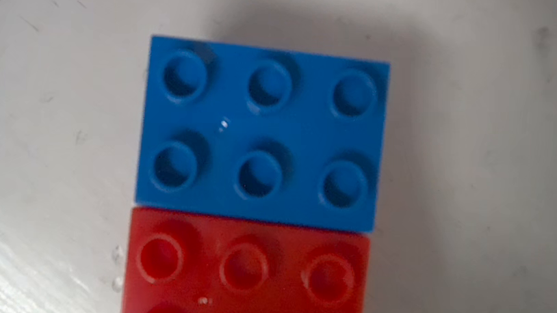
1. The darker blue studded plastic brick at <262, 128> — how long is it?
A. 3 in
B. 2 in
B. 2 in
